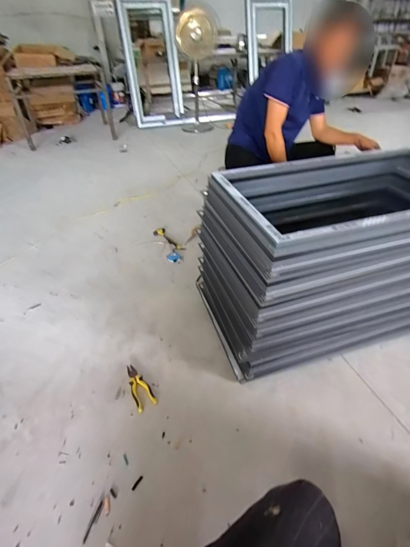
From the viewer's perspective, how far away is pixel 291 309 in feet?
2.900

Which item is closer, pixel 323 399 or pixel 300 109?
pixel 323 399

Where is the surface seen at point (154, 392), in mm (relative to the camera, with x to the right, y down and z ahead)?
(-183, 433, 1104)

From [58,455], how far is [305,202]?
1.257 metres

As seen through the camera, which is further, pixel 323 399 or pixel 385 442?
pixel 323 399

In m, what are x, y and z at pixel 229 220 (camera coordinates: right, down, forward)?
(0.077, -0.167, 0.956)

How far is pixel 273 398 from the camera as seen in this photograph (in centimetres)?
107.0

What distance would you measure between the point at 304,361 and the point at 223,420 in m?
0.395

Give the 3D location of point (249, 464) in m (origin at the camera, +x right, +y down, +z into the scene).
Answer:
(0.133, 0.575, 0.916)

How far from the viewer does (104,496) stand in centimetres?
84.8

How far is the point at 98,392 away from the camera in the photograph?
109.6 centimetres

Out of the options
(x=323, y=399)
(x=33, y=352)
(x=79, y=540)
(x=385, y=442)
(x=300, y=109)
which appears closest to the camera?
(x=79, y=540)

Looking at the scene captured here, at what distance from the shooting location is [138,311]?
145.2 centimetres

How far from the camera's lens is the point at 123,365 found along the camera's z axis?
3.904ft

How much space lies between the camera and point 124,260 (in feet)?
5.682

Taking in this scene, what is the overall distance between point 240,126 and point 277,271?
3.880 ft

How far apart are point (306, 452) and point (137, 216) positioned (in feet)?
5.537

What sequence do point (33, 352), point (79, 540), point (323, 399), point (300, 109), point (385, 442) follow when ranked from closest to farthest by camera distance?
point (79, 540) < point (385, 442) < point (323, 399) < point (33, 352) < point (300, 109)

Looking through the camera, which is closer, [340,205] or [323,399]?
[323,399]

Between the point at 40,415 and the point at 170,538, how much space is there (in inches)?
22.36

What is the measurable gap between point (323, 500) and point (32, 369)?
3.649ft

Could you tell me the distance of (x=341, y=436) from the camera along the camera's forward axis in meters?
0.945

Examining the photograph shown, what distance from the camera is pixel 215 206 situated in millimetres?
1047
